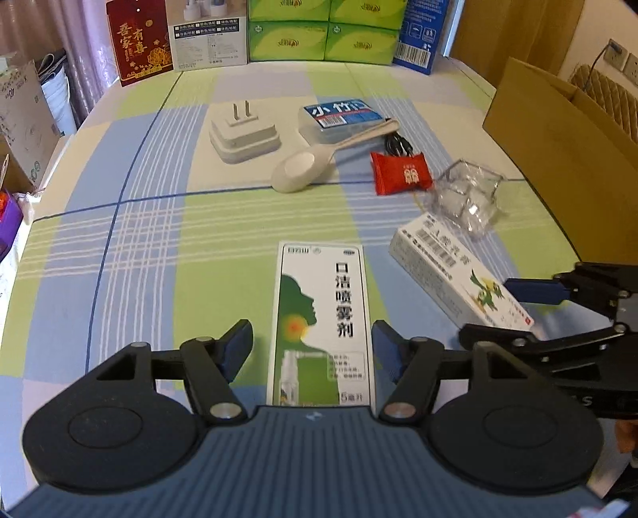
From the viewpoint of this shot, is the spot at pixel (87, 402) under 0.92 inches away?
no

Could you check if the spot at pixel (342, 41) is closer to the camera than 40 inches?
yes

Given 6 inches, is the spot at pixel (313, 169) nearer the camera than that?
no

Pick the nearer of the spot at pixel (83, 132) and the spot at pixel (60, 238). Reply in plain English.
The spot at pixel (60, 238) is closer to the camera.

